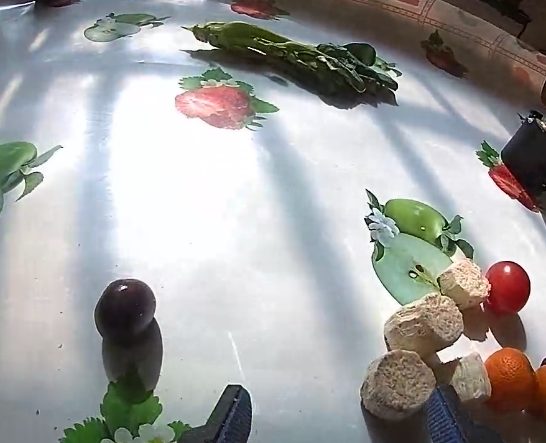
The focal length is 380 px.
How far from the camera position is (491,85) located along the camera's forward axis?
483 mm

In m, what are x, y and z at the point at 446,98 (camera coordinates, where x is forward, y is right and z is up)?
(0.384, 0.186, 0.146)

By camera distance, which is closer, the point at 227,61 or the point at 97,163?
the point at 97,163

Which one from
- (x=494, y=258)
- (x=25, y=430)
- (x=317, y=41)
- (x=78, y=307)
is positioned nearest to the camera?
(x=25, y=430)

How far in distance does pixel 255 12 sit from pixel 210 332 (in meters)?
0.415

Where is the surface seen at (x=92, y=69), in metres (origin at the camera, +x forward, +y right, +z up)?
(0.273, -0.151, 0.130)

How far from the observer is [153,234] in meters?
0.177

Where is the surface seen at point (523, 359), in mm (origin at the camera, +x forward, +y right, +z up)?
(140, 115, -61)

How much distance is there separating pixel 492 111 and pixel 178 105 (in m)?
0.372

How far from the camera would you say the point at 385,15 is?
0.470 m

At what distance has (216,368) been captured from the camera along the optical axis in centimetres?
14.0

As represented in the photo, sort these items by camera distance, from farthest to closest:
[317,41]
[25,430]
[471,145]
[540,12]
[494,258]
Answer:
[540,12] → [317,41] → [471,145] → [494,258] → [25,430]

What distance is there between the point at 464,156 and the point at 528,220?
0.262ft

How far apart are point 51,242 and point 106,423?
0.091 meters

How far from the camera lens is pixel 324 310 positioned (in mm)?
168

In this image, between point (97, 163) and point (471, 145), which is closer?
point (97, 163)

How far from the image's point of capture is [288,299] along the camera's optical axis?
0.553ft

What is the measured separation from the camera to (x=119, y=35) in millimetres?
325

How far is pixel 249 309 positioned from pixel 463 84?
43.9cm

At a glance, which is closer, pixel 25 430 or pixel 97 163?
pixel 25 430

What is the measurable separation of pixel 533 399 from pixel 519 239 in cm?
14.5

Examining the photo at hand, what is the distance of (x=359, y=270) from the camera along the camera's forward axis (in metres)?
0.188

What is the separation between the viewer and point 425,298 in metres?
0.148
